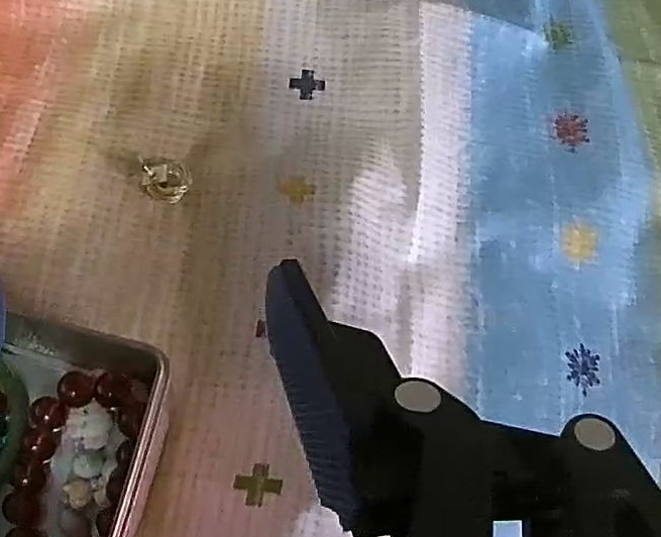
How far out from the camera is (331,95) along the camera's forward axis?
10.80 inches

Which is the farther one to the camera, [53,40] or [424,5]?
[424,5]

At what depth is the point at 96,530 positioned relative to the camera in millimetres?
195

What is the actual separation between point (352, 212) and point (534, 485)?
18.0 cm

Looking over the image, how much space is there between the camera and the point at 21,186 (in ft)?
0.767

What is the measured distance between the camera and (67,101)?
252 mm

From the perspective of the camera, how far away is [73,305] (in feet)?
0.737

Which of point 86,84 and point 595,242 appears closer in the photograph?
point 86,84

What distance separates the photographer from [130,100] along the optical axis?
258 mm

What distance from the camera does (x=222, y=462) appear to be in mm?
210

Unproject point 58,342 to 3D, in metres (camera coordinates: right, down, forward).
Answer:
(-0.081, 0.025, 0.177)

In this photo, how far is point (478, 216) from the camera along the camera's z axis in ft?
0.893

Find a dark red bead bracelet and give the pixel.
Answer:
(44, 440)

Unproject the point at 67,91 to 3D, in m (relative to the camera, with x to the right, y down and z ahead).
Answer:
(-0.118, -0.079, 0.253)

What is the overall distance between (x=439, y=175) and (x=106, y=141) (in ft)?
0.481

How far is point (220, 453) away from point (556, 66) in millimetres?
249

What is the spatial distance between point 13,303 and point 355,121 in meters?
0.164

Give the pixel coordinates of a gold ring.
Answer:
(166, 177)
